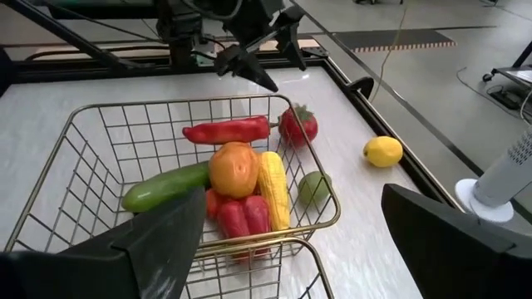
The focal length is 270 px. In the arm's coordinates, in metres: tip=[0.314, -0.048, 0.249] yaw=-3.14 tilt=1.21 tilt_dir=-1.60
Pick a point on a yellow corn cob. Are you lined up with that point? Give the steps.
Yellow corn cob: at (273, 187)
Going straight down, the gripper lands: below the picture
Offset right in the picture: about 0.006 m
Offset up in the picture: about 0.168 m
Picture right, in the arm's axes = (cos(yaw), sin(yaw)) = (cos(-3.14), sin(-3.14)) = (-1.000, -0.002)
Picture up, in the arm's axes = (-sin(yaw), cos(yaw)) = (0.002, -1.000)
Move = offset right * picture right + offset up * picture up = 0.006 * (-1.000, -0.002) + 0.168 * (0.002, -1.000) = (-0.006, -0.168) m
Target = tip + move = (0.314, -0.048) + (-0.006, -0.168) = (0.308, -0.216) m
Distance to move = sqrt((-0.006)^2 + (-0.168)^2) = 0.168 m
Lined up (within 0.02 m)? 0.168 >= 0.02, so no
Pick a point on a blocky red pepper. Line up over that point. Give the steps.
Blocky red pepper: at (246, 217)
Going straight down, the gripper lands: below the picture
Offset right in the picture: about -0.025 m
Offset up in the picture: about 0.116 m
Picture right, in the arm's axes = (cos(yaw), sin(yaw)) = (cos(-3.14), sin(-3.14)) = (-1.000, -0.002)
Picture up, in the arm's axes = (-sin(yaw), cos(yaw)) = (0.002, -1.000)
Move = offset right * picture right + offset up * picture up = -0.025 * (-1.000, -0.002) + 0.116 * (0.002, -1.000) = (0.025, -0.116) m
Target = tip + move = (0.314, -0.048) + (0.025, -0.116) = (0.339, -0.164) m
Distance to move = sqrt(0.025^2 + (-0.116)^2) = 0.119 m
Already lined up (within 0.02 m)? 0.119 >= 0.02, so no
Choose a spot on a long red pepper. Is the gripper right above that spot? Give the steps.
Long red pepper: at (226, 131)
Going straight down, the gripper lands: below the picture
Offset right in the picture: about -0.061 m
Offset up in the picture: about 0.225 m
Picture right, in the arm's axes = (cos(yaw), sin(yaw)) = (cos(-3.14), sin(-3.14)) = (-1.000, -0.002)
Picture up, in the arm's axes = (-sin(yaw), cos(yaw)) = (0.002, -1.000)
Move = offset right * picture right + offset up * picture up = -0.061 * (-1.000, -0.002) + 0.225 * (0.002, -1.000) = (0.061, -0.225) m
Target = tip + move = (0.314, -0.048) + (0.061, -0.225) = (0.375, -0.273) m
Distance to move = sqrt(0.061^2 + (-0.225)^2) = 0.233 m
Lined up (within 0.02 m)? 0.233 >= 0.02, so no
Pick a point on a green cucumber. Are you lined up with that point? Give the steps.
Green cucumber: at (165, 187)
Going straight down, the gripper lands: below the picture
Offset right in the picture: about -0.133 m
Offset up in the picture: about 0.160 m
Picture right, in the arm's axes = (cos(yaw), sin(yaw)) = (cos(-3.14), sin(-3.14)) = (-1.000, -0.002)
Picture up, in the arm's axes = (-sin(yaw), cos(yaw)) = (0.002, -1.000)
Move = offset right * picture right + offset up * picture up = -0.133 * (-1.000, -0.002) + 0.160 * (0.002, -1.000) = (0.133, -0.160) m
Target = tip + move = (0.314, -0.048) + (0.133, -0.160) = (0.447, -0.208) m
Distance to move = sqrt(0.133^2 + (-0.160)^2) = 0.208 m
Lined up (within 0.02 m)? 0.208 >= 0.02, so no
